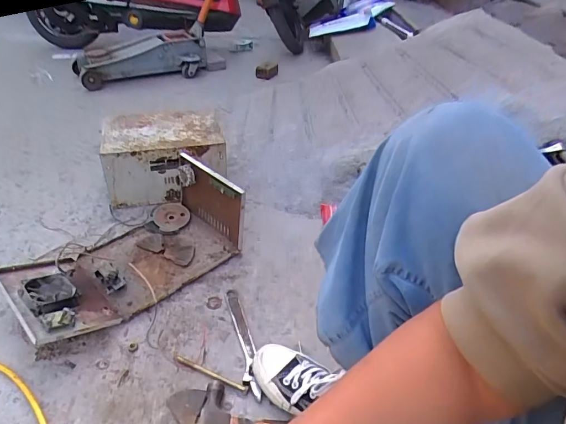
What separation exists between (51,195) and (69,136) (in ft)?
1.07

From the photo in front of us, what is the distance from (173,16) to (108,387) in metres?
1.33

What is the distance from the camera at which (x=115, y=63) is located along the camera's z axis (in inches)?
56.97

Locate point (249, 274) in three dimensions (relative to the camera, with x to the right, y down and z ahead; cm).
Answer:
(-7.4, 13.6, 88.3)

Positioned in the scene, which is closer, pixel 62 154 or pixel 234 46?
pixel 62 154

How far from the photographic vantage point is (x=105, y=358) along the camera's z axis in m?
0.69

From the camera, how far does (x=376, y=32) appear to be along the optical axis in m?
1.66

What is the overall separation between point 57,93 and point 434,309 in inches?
61.94

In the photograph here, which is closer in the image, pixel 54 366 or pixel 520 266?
pixel 520 266

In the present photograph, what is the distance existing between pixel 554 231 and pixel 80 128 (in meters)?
1.38

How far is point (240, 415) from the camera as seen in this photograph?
0.63 m

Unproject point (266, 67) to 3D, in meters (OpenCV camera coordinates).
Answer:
(-0.073, -0.627, 1.762)

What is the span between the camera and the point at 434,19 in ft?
5.15

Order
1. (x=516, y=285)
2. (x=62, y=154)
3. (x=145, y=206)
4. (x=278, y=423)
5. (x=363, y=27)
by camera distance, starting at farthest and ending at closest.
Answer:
(x=363, y=27) > (x=62, y=154) > (x=145, y=206) > (x=278, y=423) > (x=516, y=285)

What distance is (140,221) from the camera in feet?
3.17

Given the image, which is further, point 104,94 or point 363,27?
point 363,27

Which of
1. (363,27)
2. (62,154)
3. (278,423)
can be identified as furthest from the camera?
(363,27)

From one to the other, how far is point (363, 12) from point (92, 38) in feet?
4.03

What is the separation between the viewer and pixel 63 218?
0.95m

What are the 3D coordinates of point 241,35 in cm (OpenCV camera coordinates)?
(-18.9, -80.5, 184.1)

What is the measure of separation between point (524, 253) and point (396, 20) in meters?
1.62

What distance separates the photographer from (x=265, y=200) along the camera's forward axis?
1081mm

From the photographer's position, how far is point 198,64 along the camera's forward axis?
5.547 ft
